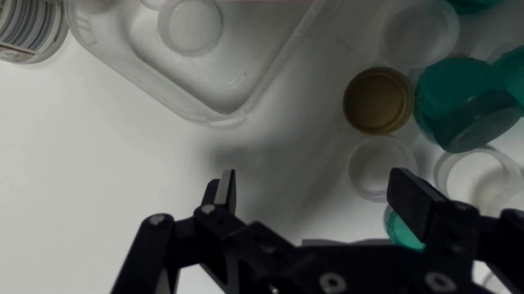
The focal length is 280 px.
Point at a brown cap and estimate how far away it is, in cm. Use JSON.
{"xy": [379, 96], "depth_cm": 16.9}
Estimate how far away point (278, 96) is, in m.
0.183
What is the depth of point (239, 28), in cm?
18.3
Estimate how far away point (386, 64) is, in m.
0.171
